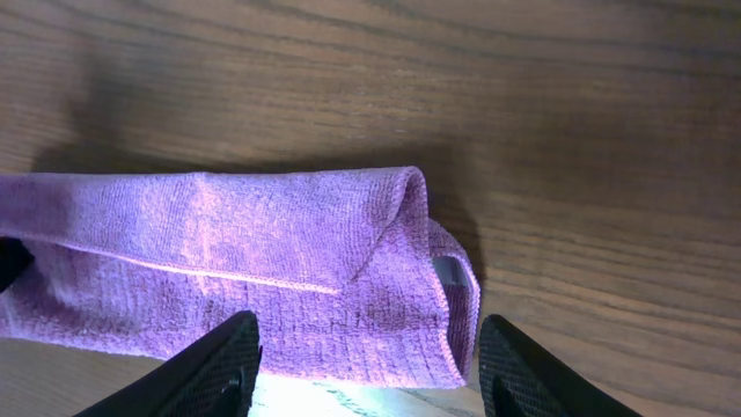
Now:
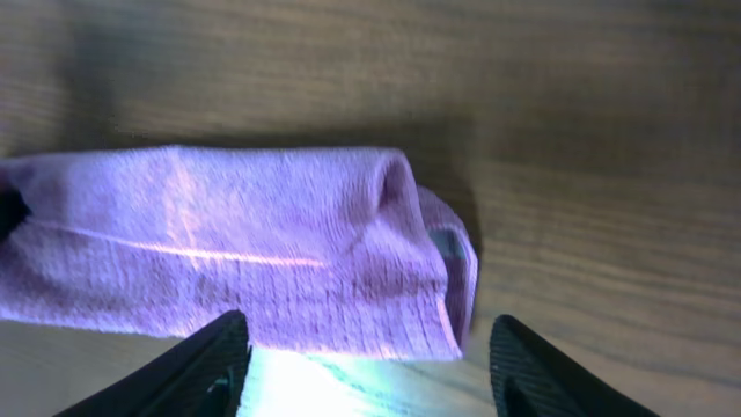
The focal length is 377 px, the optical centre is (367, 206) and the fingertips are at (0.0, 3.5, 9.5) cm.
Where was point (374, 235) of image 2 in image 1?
[378, 263]
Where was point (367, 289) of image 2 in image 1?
[370, 320]
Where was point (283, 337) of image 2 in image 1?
[288, 365]
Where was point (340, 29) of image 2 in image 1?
[347, 63]
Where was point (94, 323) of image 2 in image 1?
[102, 345]
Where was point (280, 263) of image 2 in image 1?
[288, 289]
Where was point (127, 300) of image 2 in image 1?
[136, 323]
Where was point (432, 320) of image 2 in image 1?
[434, 354]
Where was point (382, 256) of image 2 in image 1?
[386, 287]
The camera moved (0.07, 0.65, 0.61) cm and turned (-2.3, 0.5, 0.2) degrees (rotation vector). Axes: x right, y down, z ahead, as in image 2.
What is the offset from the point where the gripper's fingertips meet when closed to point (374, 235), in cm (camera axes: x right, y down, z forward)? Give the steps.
Match in image 1: (378, 263)
Lens distortion: small
Without the rotation = (378, 263) rotated by (2.3, -0.5, -0.2) degrees = (375, 248)
Parallax in y = 248 - 235 = 13 px
Pixels from centre = 248 - 206 = 42 px
Depth = (focal length * move down - pixels from centre * move ahead) / parallax = (377 * 0.65 - 42 * 0.61) / 13 = (245.05 - 25.62) / 13 = 219.43 / 13 = 16.9 cm
Right of the camera = (x - centre x) * depth / focal length = (374 - 367) * 16.9 / 377 = 0.3 cm
Down from the camera = (y - centre y) * depth / focal length = (235 - 206) * 16.9 / 377 = 1.3 cm
Offset = (right, down, depth) - fingertips = (0.3, 1.3, 16.9) - (0.0, 3.5, 9.5) = (0.3, -2.2, 7.4) cm
Is that point where the fingertips would close? no
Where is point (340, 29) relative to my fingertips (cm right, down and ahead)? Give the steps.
Match in image 1: (347, 63)
Lens distortion: small
Without the rotation = (347, 63) rotated by (2.3, -0.5, -0.2) degrees = (343, 45)
Parallax in y = 45 - 29 = 16 px
Pixels from centre = 45 - 206 = -161 px
Depth = (focal length * move down - pixels from centre * move ahead) / parallax = (377 * 0.65 - (-161) * 0.61) / 16 = (245.05 - (-98.21)) / 16 = 343.26 / 16 = 21.5 cm
Right of the camera = (x - centre x) * depth / focal length = (340 - 367) * 21.5 / 377 = -1.5 cm
Down from the camera = (y - centre y) * depth / focal length = (29 - 206) * 21.5 / 377 = -10.1 cm
Offset = (right, down, depth) - fingertips = (-1.5, -10.1, 21.5) - (0.0, 3.5, 9.5) = (-1.5, -13.6, 12.0) cm
Is that point where the fingertips would close? no
